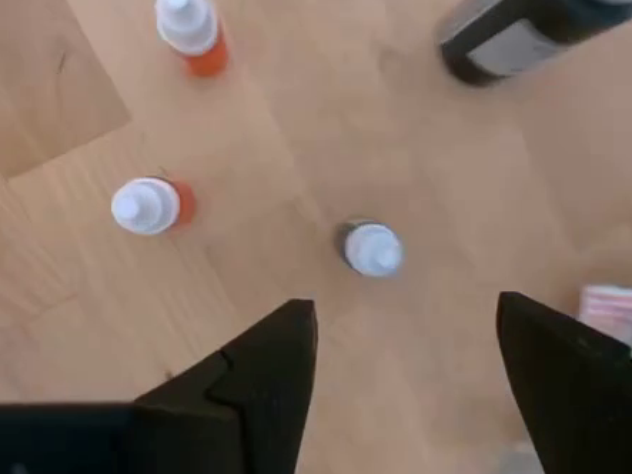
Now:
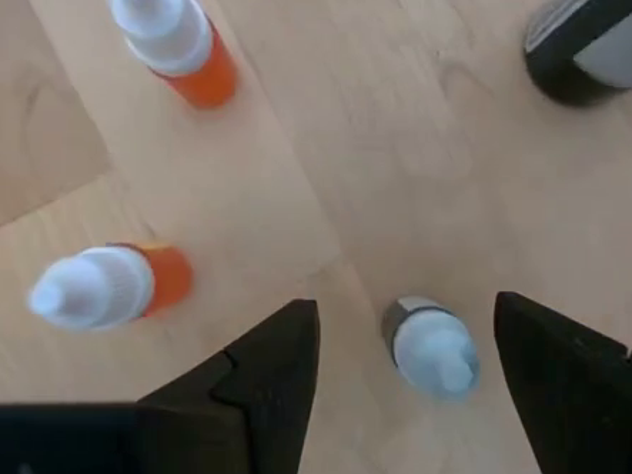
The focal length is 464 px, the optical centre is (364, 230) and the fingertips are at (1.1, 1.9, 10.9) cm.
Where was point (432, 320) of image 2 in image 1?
[370, 229]
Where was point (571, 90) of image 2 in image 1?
[469, 74]
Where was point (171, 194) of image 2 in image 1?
[179, 142]
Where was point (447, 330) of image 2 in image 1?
[381, 231]
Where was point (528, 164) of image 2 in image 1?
[439, 126]
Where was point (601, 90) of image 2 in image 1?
[487, 76]
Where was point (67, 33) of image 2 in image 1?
[87, 11]
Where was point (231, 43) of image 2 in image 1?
[221, 25]
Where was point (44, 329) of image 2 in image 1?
[83, 245]
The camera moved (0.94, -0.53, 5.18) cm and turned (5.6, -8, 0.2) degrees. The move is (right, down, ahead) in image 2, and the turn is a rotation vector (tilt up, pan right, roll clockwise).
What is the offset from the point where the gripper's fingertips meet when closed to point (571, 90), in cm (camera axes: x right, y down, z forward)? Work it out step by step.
In image 1: (469, 74)
Lens distortion: small
Corrected for the turn = (469, 74) rotated by (-5.6, 8, -0.2) degrees = (535, 117)
Parallax in x = 535 - 571 = -36 px
Pixels from centre = 535 - 364 = 171 px
Depth = (focal length * move right - pixels from centre * move ahead) / parallax = (464 * 0.94 - 171 * 5.18) / (-36) = (436.16 - 885.78) / (-36) = -449.62 / (-36) = 12.5 cm
Right of the camera = (x - centre x) * depth / focal length = (571 - 364) * 12.5 / 464 = 5.6 cm
Down from the camera = (y - centre y) * depth / focal length = (90 - 230) * 12.5 / 464 = -3.8 cm
From the fingertips = (right, down, depth) - fingertips = (5.6, -3.8, 12.5) - (1.1, 1.9, 10.9) = (4.5, -5.7, 1.6) cm
Is that point where the fingertips would close? no
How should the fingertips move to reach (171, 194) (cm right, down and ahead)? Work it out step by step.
In image 1: (179, 142)
Lens distortion: small
Corrected for the turn = (179, 142) rotated by (-5.6, 8, -0.2) degrees = (252, 192)
Parallax in x = 252 - 171 = 81 px
Pixels from centre = 252 - 364 = -112 px
Depth = (focal length * move right - pixels from centre * move ahead) / parallax = (464 * 0.94 - (-112) * 5.18) / 81 = (436.16 - (-580.16)) / 81 = 1016.32 / 81 = 12.5 cm
Right of the camera = (x - centre x) * depth / focal length = (171 - 364) * 12.5 / 464 = -5.2 cm
Down from the camera = (y - centre y) * depth / focal length = (194 - 230) * 12.5 / 464 = -1.0 cm
From the fingertips = (right, down, depth) - fingertips = (-5.2, -1.0, 12.5) - (1.1, 1.9, 10.9) = (-6.3, -2.9, 1.6) cm
Is that point where the fingertips would close? no
